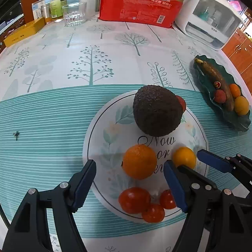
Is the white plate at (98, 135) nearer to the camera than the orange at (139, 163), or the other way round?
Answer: The orange.
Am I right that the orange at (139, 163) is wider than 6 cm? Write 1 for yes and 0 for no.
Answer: 0
